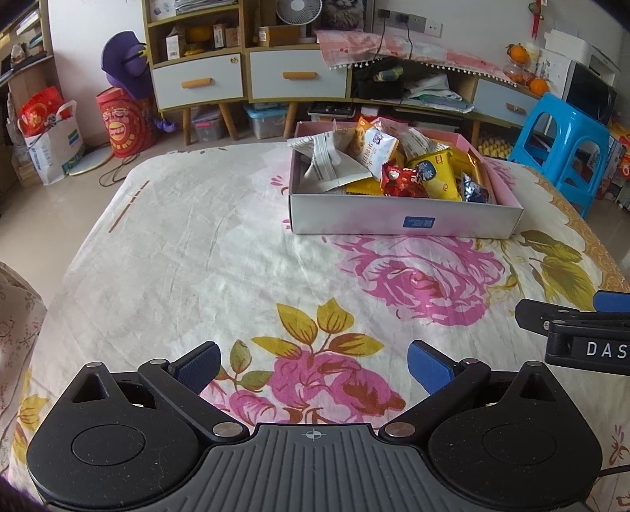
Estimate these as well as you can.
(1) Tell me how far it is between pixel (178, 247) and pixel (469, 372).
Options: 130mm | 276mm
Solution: 276mm
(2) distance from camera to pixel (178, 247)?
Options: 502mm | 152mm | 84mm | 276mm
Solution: 276mm
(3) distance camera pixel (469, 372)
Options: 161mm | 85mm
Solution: 85mm
